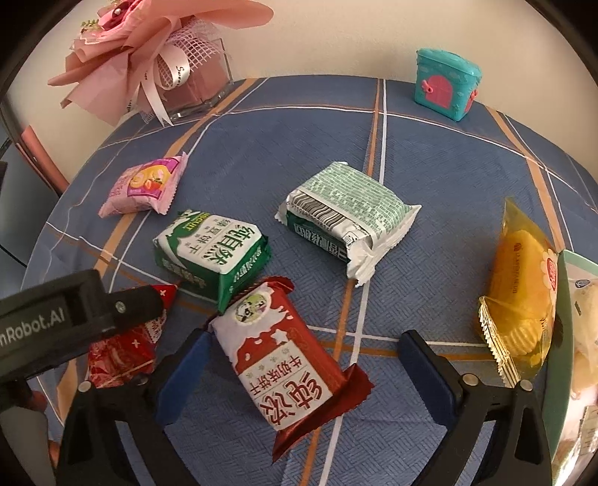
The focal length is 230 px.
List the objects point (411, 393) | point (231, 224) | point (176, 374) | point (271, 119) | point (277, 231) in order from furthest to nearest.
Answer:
point (271, 119) > point (277, 231) > point (231, 224) > point (411, 393) > point (176, 374)

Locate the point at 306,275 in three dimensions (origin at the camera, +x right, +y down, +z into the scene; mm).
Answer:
(2, 7, 135)

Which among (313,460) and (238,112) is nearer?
(313,460)

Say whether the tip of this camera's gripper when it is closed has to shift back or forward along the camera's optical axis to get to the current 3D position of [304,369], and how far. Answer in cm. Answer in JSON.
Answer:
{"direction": "back", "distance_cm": 4.0}

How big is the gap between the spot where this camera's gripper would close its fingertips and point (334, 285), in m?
0.029

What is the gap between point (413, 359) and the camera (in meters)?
0.090

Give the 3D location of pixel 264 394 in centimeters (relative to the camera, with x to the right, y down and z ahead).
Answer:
(-1.6, 5.6, 8.7)

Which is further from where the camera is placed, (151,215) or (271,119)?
(271,119)

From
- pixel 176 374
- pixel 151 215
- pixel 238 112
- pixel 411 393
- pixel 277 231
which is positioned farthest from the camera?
pixel 238 112

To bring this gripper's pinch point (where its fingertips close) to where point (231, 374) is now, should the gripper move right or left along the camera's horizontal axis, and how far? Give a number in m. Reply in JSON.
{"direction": "left", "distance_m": 0.041}

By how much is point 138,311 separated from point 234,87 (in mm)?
412

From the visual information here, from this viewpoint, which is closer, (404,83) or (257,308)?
(257,308)

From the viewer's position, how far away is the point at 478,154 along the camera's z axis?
0.548ft

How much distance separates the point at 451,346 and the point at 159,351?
17.9 cm

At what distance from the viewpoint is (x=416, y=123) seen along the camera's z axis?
0.636 feet

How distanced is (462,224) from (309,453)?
17.7 centimetres

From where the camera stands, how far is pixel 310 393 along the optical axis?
0.278ft

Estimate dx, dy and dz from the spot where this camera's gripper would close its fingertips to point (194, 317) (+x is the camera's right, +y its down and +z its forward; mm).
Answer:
(-69, -3, 1)

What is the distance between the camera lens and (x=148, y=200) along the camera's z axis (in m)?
0.155

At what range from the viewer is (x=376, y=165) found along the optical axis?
168 millimetres

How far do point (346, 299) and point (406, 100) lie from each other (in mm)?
285

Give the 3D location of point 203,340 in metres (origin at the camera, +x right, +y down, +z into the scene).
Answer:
(-0.046, 0.036, 0.096)

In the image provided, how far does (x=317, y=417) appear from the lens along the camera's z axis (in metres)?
0.080

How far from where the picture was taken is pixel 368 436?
90 millimetres

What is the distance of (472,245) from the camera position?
0.422ft

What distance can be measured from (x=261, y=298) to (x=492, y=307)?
0.366ft

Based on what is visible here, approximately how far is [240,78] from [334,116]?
27.5 centimetres
